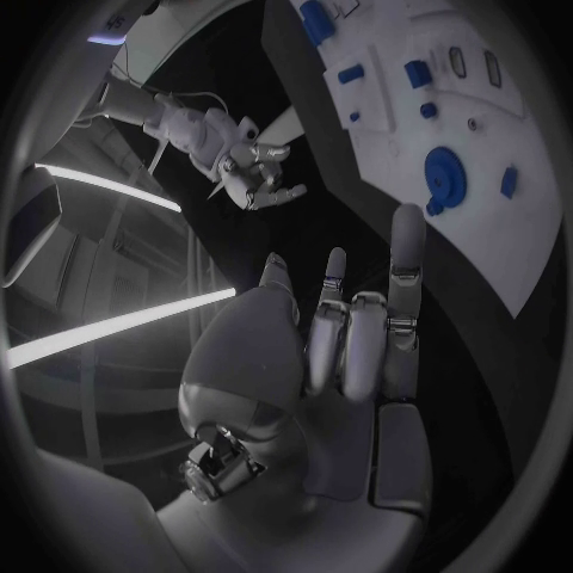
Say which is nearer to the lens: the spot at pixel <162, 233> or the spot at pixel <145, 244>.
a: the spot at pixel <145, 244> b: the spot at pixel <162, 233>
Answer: a
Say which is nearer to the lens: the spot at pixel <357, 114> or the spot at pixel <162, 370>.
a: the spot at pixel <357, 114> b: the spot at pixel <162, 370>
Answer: a
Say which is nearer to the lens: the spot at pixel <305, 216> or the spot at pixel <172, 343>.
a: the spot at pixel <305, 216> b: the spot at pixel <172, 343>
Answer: a
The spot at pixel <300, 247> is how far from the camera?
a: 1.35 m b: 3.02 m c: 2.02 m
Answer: a
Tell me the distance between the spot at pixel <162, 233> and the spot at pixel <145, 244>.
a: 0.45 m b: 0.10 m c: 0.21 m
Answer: a
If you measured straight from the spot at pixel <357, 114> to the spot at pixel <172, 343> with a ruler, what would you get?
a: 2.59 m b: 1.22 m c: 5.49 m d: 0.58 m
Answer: a
